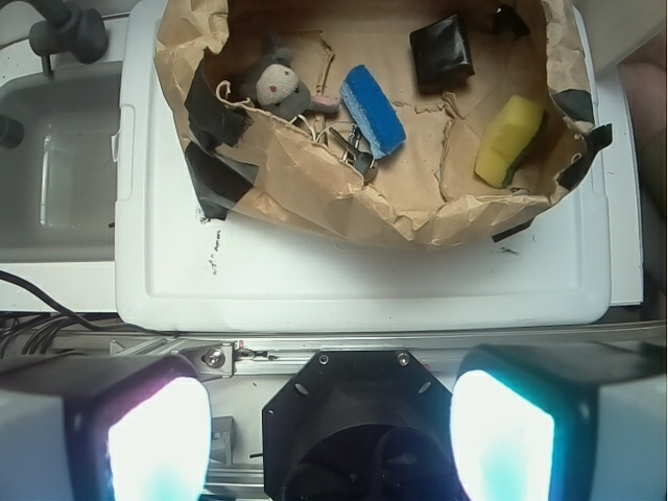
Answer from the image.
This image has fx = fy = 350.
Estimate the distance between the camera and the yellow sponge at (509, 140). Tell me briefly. Maybe 240 millimeters.
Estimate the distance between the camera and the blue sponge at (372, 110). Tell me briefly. Maybe 261 millimeters.
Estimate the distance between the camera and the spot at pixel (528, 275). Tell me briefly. Maybe 278 millimeters.
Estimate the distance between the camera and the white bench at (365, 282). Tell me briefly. Maybe 279 millimeters.
